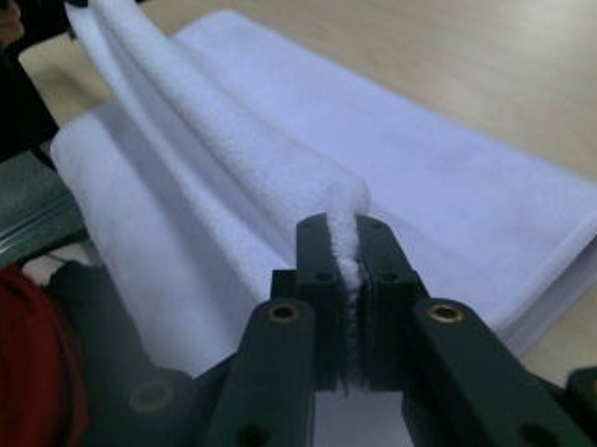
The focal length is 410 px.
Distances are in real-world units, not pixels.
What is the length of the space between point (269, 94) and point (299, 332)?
27.8cm

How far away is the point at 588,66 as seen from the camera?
0.293 metres

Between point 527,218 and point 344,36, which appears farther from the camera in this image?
point 344,36

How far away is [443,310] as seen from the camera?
0.069m

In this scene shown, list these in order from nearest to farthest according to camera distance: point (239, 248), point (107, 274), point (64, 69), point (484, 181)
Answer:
1. point (239, 248)
2. point (484, 181)
3. point (107, 274)
4. point (64, 69)

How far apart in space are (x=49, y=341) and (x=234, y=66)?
249 millimetres

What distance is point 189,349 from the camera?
17.2 centimetres

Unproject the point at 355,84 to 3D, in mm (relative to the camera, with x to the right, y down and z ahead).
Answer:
(42, -102, 295)

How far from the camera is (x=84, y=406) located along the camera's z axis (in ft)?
0.824

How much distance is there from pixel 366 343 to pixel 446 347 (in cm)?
2.3

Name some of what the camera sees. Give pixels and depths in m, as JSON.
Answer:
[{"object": "towel", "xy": [431, 177], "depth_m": 0.213}]

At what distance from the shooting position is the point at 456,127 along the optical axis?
236mm

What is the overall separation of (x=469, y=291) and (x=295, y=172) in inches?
3.18

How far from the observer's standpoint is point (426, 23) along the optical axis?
1.230 ft

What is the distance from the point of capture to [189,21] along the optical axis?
0.478m

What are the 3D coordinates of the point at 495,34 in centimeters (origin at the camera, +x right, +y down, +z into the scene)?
(16.9, -16.3, 34.4)

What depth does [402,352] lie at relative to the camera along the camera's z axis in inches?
2.93

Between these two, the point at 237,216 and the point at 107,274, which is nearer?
the point at 237,216
